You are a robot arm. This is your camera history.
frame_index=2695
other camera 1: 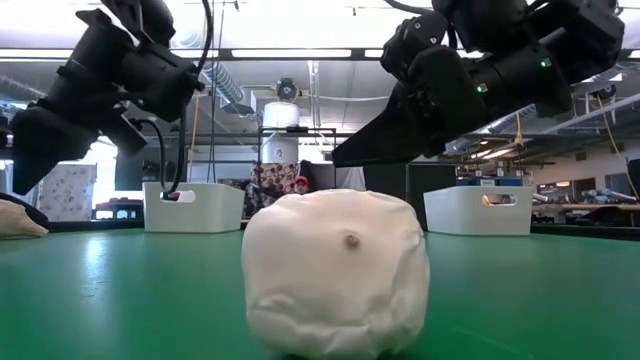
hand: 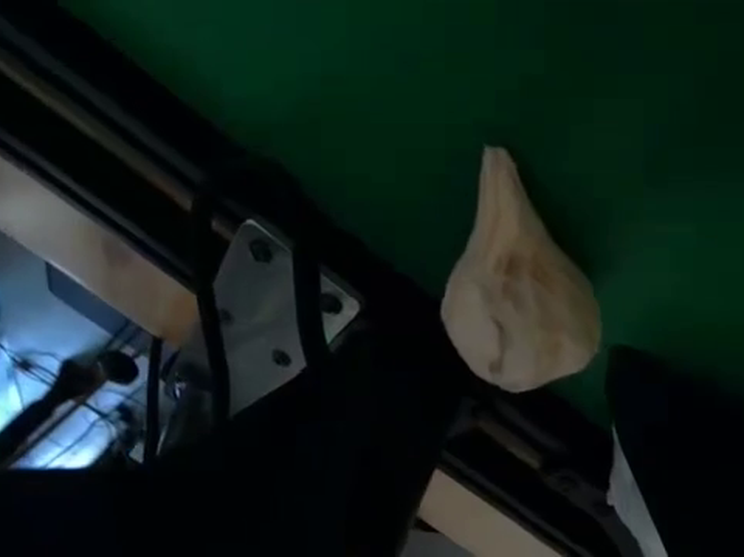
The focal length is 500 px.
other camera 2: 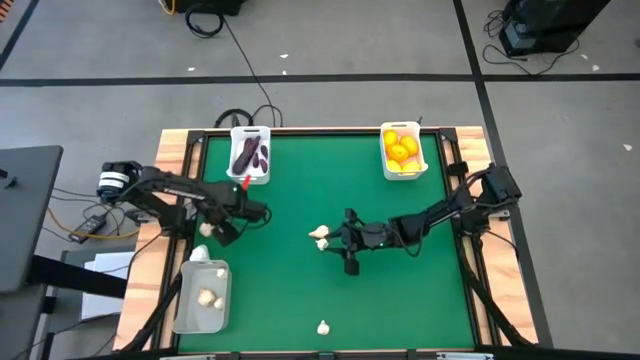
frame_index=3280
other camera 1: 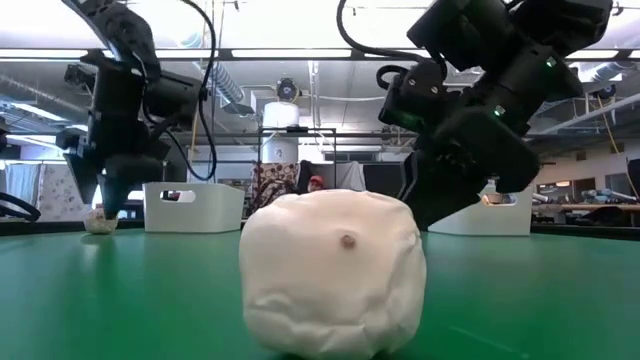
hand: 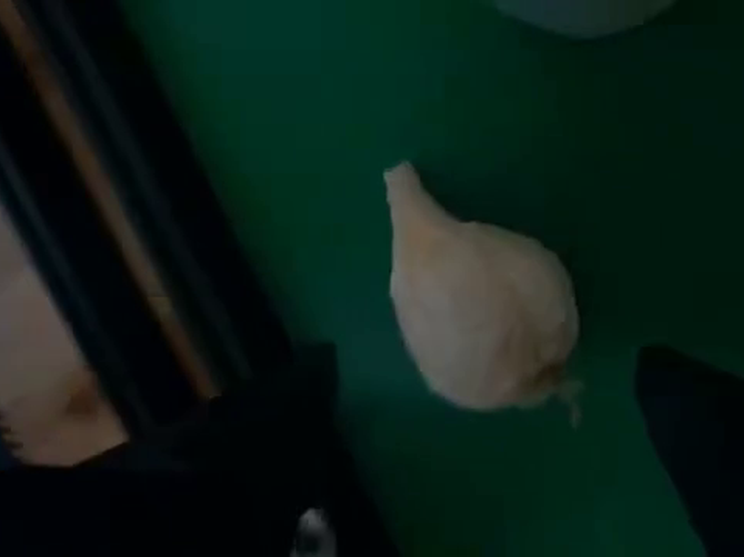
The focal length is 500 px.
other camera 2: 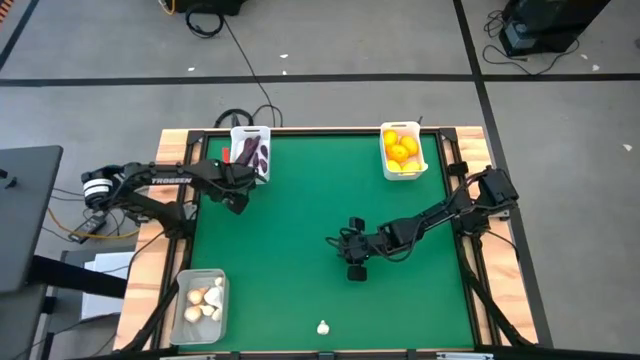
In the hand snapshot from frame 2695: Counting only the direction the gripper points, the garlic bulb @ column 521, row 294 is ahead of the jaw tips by 3.5 cm.
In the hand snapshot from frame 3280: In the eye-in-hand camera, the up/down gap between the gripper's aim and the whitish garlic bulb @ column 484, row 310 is 0.7 cm up.
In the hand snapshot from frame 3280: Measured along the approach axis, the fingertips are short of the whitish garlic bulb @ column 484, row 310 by 1.8 cm.
